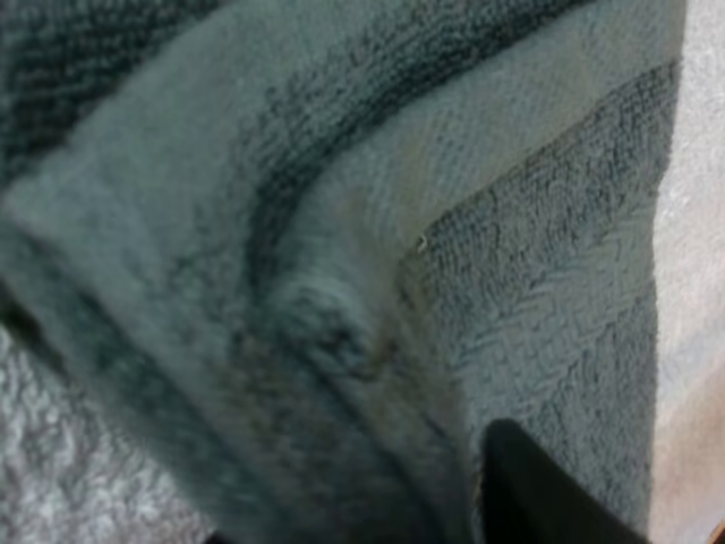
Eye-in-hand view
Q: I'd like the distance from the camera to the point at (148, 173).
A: 83 millimeters
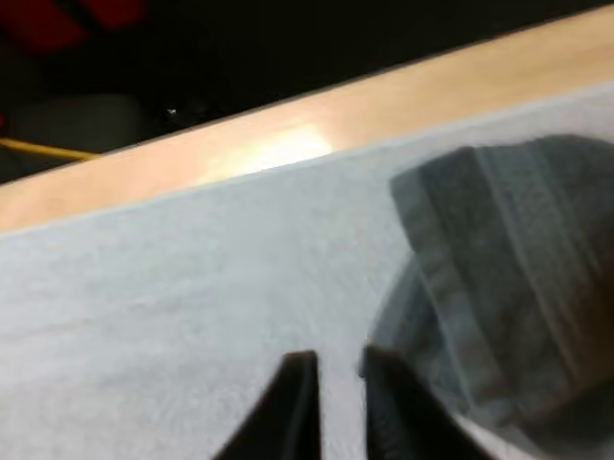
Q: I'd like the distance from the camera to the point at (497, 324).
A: 264 millimeters
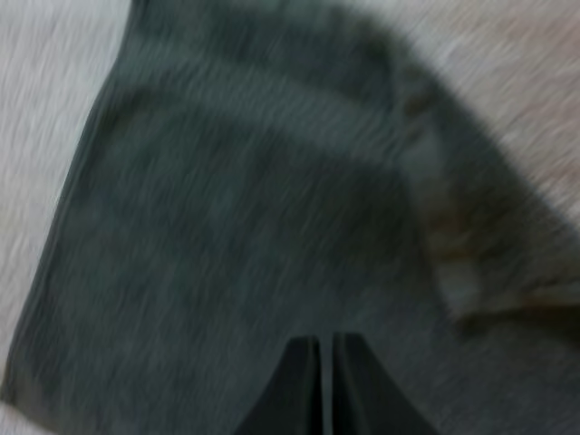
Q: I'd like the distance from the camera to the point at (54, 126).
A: 338 millimeters
